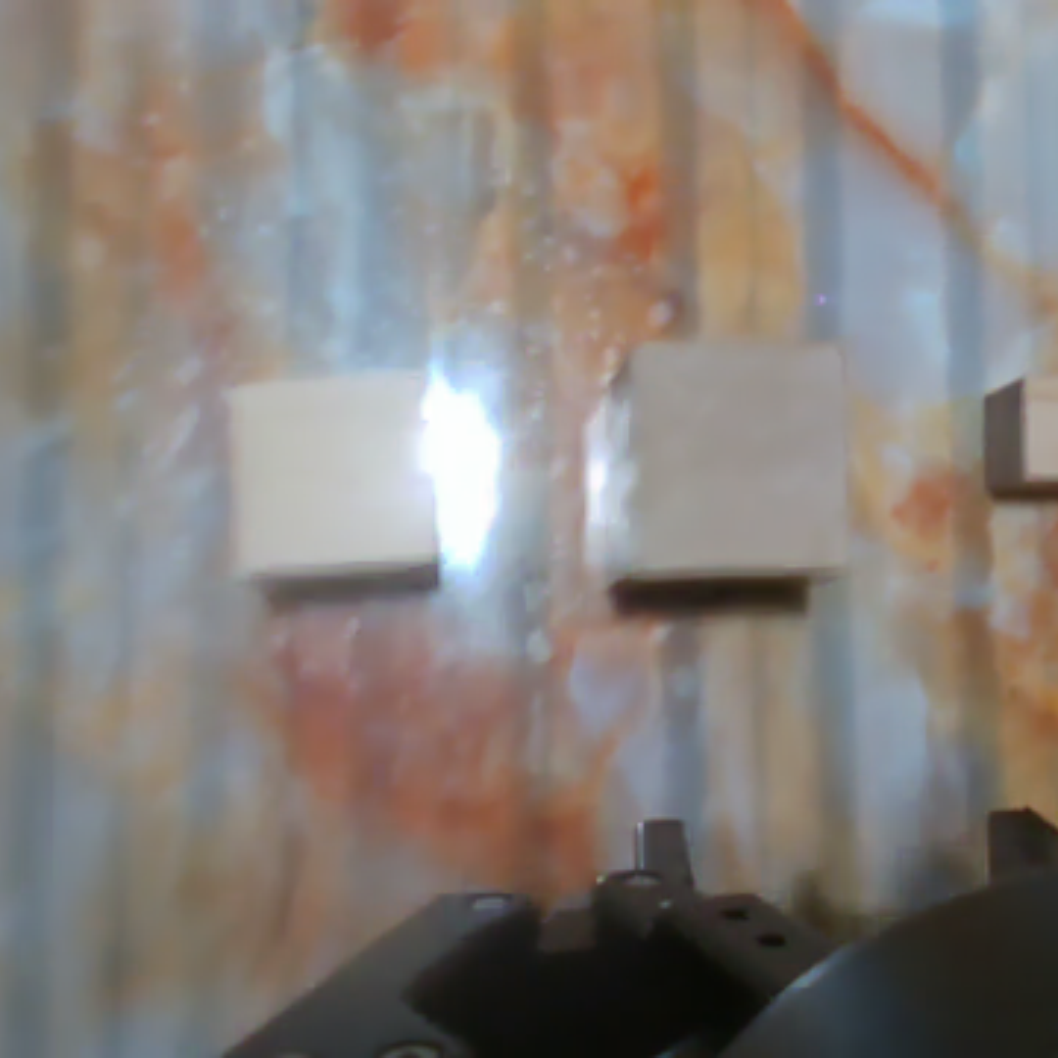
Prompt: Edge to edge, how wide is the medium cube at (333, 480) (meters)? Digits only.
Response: 0.050

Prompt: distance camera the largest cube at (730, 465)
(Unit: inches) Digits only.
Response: 13.2

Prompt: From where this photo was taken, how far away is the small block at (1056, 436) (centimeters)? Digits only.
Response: 38.0

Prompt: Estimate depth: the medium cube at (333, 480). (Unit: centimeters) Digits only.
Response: 33.6

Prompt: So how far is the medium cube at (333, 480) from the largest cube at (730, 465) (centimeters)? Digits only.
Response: 10.1

